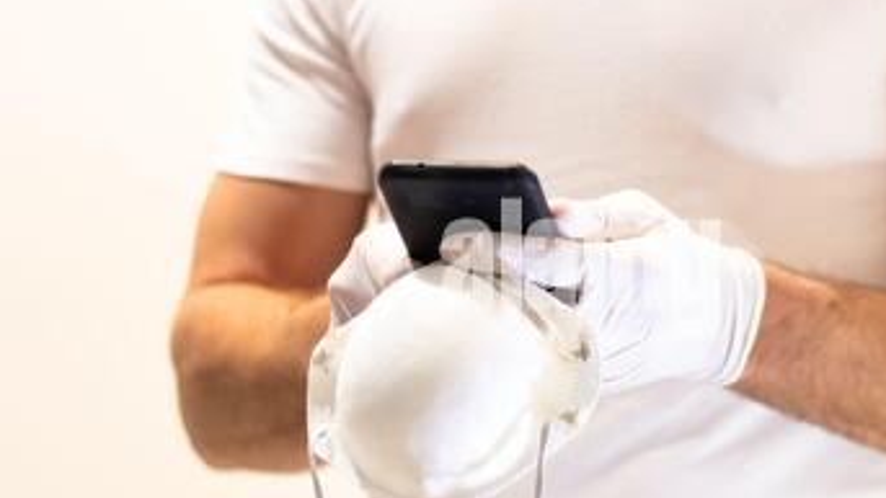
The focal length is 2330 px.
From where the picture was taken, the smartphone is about 98.6 cm away.
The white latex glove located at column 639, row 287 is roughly 8.9 cm across.
